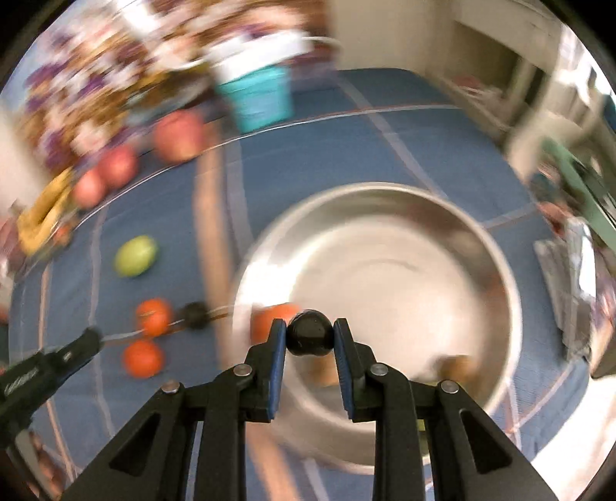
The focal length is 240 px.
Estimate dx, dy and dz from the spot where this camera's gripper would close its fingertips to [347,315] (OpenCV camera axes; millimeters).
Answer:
(32, 5, 59)

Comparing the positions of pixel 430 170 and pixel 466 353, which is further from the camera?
pixel 430 170

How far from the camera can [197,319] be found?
17.8 centimetres

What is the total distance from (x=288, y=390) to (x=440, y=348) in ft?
0.426

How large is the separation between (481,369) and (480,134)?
34.4cm

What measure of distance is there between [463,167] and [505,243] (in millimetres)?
110

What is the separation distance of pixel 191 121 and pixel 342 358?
0.316 meters

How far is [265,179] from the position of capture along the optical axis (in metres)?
0.242

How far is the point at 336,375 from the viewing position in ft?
0.516

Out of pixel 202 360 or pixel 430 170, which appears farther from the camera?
pixel 430 170

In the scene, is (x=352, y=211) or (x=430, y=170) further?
(x=430, y=170)

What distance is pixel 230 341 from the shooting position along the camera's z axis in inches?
7.37

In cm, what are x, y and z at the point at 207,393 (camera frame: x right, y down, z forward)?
(-3.5, 4.5, 6.8)

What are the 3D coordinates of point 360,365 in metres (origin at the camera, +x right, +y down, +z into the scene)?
(0.020, 0.038, 0.081)

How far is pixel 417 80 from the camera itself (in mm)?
329

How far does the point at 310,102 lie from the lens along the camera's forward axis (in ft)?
0.986

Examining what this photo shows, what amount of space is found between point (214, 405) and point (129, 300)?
0.752ft

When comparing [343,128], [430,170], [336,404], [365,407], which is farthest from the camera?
[343,128]

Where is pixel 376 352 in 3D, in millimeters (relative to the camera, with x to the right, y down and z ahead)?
(56, 70, 175)

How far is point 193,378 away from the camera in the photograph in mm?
177

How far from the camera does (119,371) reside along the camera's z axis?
0.180 meters

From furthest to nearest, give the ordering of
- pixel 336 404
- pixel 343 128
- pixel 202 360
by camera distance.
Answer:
pixel 343 128, pixel 202 360, pixel 336 404

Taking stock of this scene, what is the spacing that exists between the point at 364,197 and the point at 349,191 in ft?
0.050

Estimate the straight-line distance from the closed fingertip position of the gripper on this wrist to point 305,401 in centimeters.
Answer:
7.7

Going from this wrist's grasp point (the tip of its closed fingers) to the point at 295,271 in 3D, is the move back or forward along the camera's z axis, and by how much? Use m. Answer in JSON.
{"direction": "forward", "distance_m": 0.071}

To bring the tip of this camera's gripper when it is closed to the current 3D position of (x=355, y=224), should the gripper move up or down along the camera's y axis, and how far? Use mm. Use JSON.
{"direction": "up", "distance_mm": 72}

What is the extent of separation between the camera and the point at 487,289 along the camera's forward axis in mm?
166
